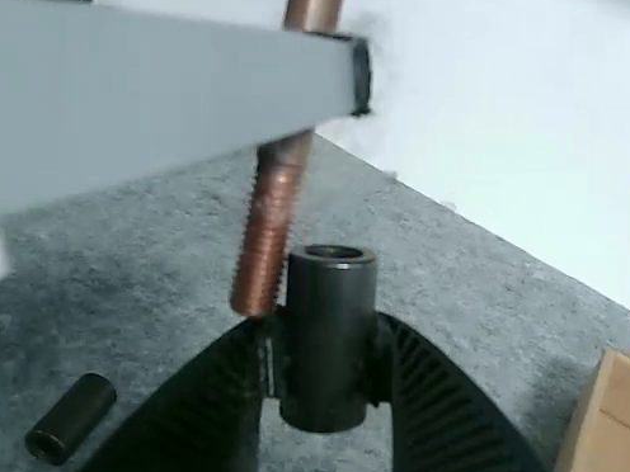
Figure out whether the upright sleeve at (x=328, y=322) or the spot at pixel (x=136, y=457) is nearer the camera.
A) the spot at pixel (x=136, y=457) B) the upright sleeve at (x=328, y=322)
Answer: A) the spot at pixel (x=136, y=457)
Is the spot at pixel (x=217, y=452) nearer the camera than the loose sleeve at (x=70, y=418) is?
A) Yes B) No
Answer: A) Yes
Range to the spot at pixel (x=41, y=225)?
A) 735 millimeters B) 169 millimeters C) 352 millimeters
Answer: C) 352 millimeters
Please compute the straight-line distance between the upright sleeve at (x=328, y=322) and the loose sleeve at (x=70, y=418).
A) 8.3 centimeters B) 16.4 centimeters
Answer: B) 16.4 centimeters
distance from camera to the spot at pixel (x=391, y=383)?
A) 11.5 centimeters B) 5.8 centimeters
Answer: A) 11.5 centimeters
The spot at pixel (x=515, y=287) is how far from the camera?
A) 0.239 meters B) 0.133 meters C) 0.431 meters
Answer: C) 0.431 meters
